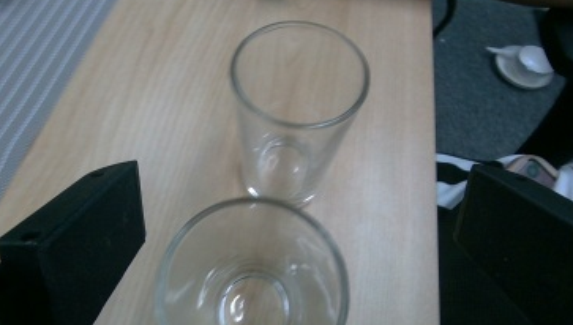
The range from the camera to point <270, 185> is 0.208 metres.
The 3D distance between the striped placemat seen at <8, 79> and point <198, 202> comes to 0.195 metres.
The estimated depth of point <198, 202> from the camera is 0.236 metres.
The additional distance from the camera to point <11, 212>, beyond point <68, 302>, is 0.158 metres.
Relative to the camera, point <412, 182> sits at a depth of 0.259 metres.
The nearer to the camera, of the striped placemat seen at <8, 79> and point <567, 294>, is point <567, 294>.
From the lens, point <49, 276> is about 0.057 metres away.
